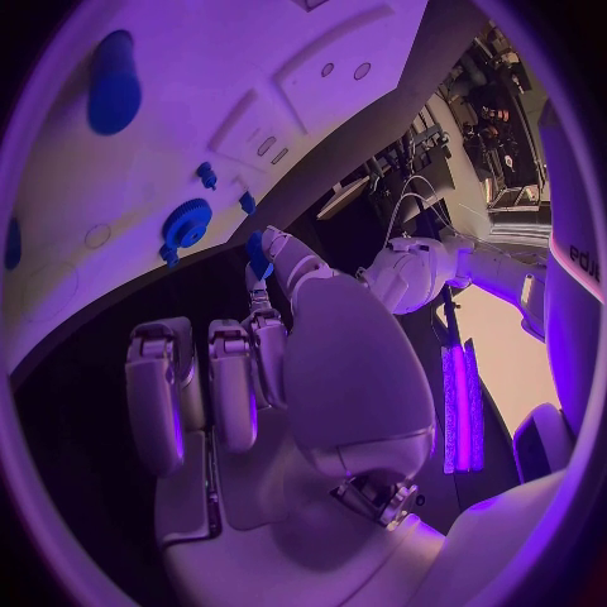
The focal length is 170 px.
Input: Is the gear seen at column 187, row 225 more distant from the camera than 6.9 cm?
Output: yes
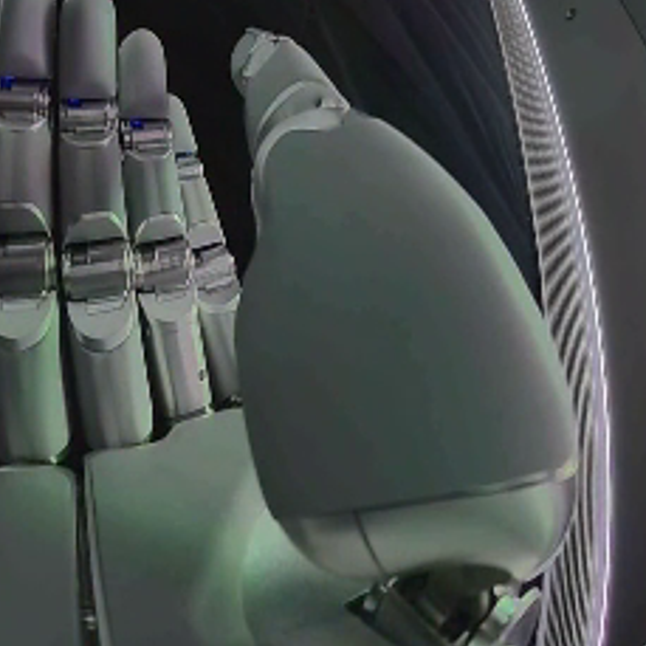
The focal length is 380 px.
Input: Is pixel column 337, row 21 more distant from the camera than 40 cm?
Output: yes
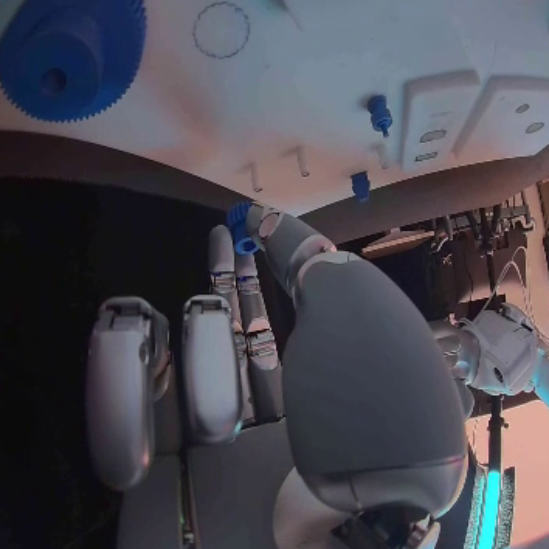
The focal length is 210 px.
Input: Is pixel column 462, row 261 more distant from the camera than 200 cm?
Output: no
